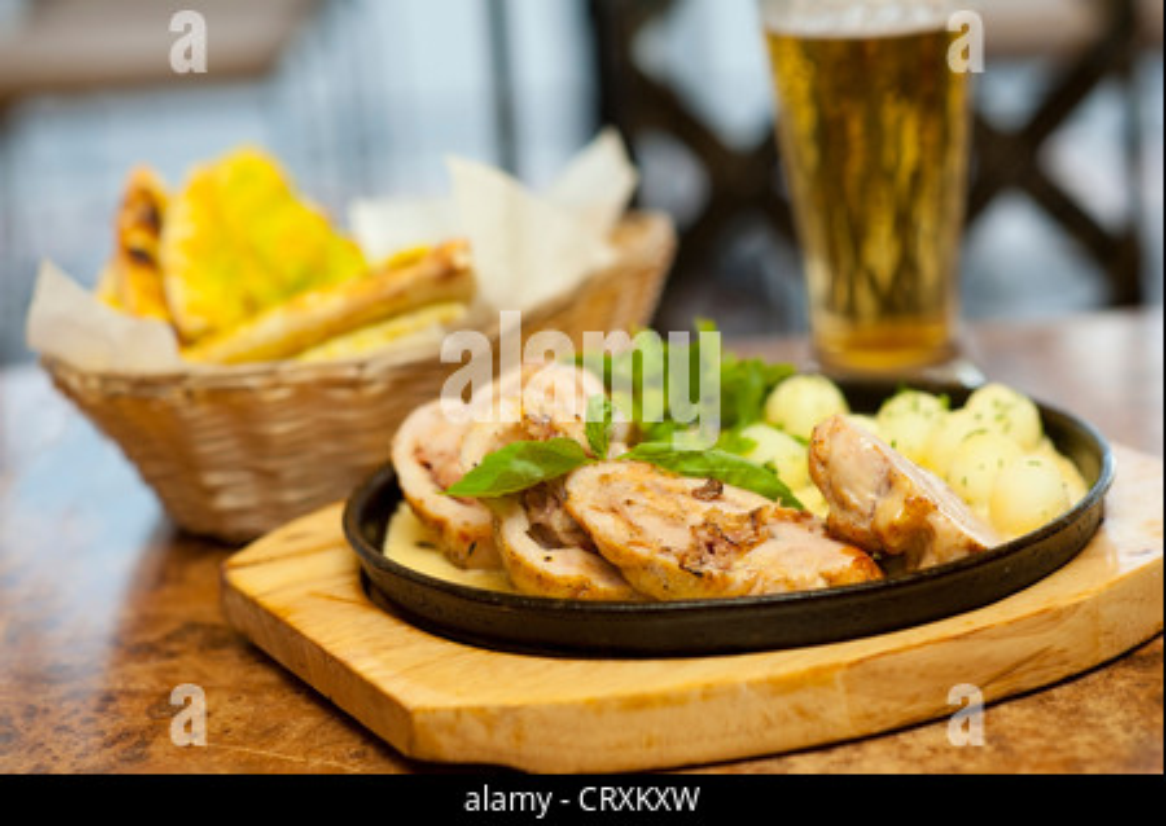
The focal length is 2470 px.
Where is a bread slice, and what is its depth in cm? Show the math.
Pixel: (343, 309)
Endpoints: (187, 358), (470, 265)
Size in pixels = √((470 − 187)² + (358 − 265)²) = 298 px
True size ≈ 11.8 cm
Distance = focal length × true size / size in pixels = 2470 × 11.8 / 298 = 97.8 cm
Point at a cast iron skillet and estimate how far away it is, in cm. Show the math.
Pixel: (729, 612)
Endpoints: (382, 607), (1092, 534)
Size in pixels = √((1092 − 382)² + (607 − 534)²) = 714 px
True size ≈ 22.7 cm
Distance = focal length × true size / size in pixels = 2470 × 22.7 / 714 = 78.5 cm
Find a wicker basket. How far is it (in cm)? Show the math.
Pixel: (314, 410)
Endpoints: (138, 467), (662, 286)
Size in pixels = √((662 − 138)² + (467 − 286)²) = 554 px
True size ≈ 22.0 cm
Distance = focal length × true size / size in pixels = 2470 × 22.0 / 554 = 98.1 cm
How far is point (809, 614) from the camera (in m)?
0.773
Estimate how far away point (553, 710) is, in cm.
76.7
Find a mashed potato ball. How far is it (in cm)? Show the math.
Pixel: (1027, 495)
Endpoints: (998, 529), (1055, 464)
Size in pixels = √((1055 − 998)² + (529 − 464)²) = 86 px
True size ≈ 2.9 cm
Distance = focal length × true size / size in pixels = 2470 × 2.9 / 86 = 83.3 cm
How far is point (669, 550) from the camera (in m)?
0.781
